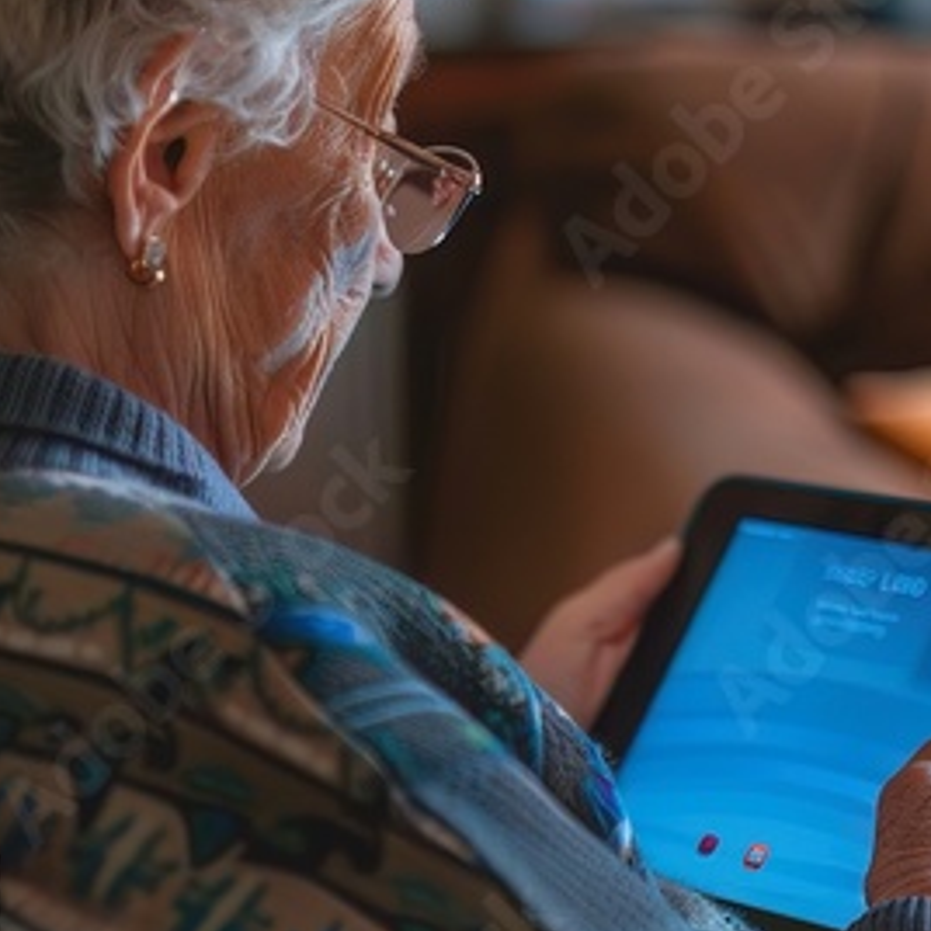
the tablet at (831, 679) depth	1.29m
